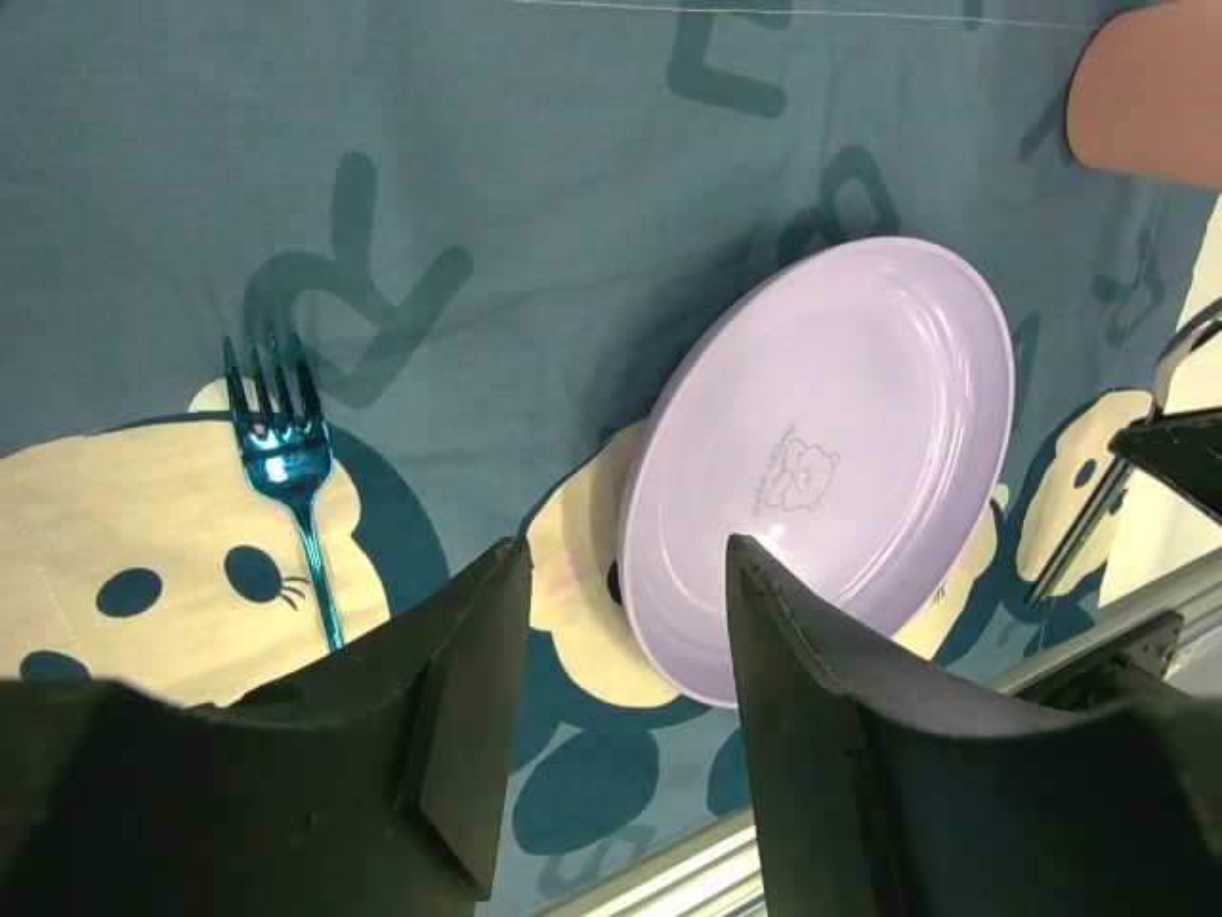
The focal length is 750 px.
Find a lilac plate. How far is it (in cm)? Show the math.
Position in the image: (833, 421)
Edges: (680, 691), (945, 250)
Apparent size = √((945 − 680)² + (691 − 250)²) = 514 px
Physical size ≈ 19.2 cm
Depth = focal length × physical size ÷ apparent size = 750 × 19.2 ÷ 514 = 28.0 cm
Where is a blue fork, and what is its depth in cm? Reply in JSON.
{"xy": [281, 444], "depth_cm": 20.6}
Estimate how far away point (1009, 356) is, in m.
0.309
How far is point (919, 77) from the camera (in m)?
0.266
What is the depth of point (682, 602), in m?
0.298
